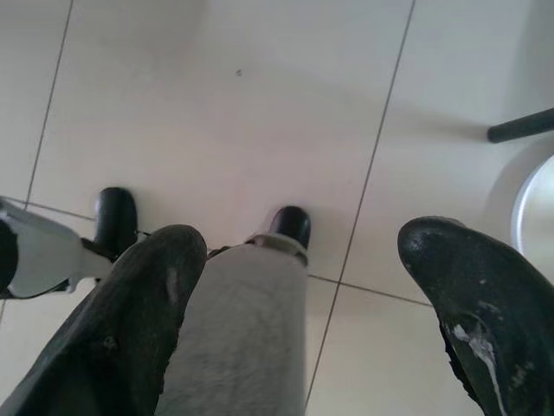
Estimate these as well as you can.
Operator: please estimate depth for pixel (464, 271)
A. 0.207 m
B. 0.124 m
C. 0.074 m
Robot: C
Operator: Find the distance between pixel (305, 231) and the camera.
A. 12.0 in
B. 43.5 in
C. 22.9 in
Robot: C
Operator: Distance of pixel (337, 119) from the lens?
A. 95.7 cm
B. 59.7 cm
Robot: B
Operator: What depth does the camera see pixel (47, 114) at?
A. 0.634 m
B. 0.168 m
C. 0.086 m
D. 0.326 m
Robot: A
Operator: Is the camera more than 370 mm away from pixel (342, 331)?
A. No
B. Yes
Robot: B
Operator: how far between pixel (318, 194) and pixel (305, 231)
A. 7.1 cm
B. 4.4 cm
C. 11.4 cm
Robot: A
